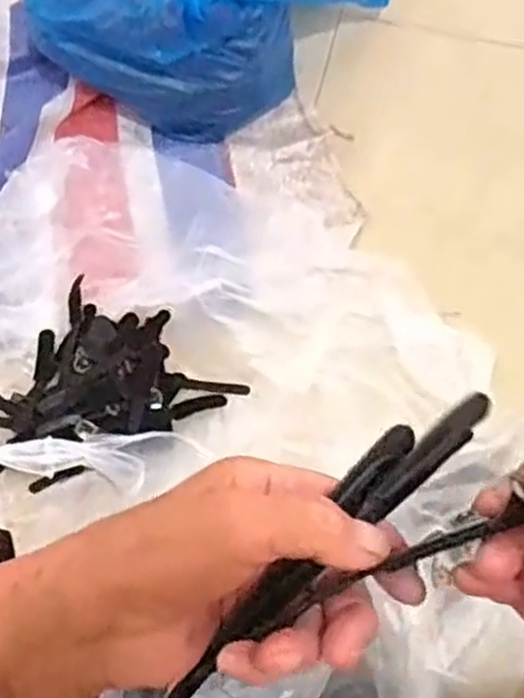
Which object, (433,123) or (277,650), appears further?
(433,123)

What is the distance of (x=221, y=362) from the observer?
793 millimetres

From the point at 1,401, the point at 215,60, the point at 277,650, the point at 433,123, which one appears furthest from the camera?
the point at 433,123

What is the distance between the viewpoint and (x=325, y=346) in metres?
0.84

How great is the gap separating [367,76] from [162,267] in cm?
37.4

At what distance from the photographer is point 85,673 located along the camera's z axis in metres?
0.26

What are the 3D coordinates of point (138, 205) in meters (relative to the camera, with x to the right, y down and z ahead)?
(-0.143, -0.166, 0.906)

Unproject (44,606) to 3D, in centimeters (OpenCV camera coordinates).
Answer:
(-6.9, 8.2, 24.4)

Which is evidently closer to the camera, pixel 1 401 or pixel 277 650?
pixel 277 650

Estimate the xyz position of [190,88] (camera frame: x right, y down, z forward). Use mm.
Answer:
(-80, -284, 867)

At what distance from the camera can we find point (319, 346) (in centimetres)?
84.0

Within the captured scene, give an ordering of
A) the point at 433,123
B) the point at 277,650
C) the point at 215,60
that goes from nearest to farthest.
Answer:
the point at 277,650
the point at 215,60
the point at 433,123

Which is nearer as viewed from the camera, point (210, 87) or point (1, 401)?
point (1, 401)

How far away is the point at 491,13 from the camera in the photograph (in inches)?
43.13

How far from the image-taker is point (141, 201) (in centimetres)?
90.8

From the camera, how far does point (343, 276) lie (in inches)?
34.22

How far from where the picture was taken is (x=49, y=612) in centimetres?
24.4

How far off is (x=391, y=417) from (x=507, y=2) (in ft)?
2.19

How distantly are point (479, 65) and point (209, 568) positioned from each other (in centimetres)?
88.4

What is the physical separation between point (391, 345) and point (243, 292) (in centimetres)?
16.7

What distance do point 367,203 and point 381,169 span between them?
0.151ft

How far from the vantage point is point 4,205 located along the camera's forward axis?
82.4 centimetres
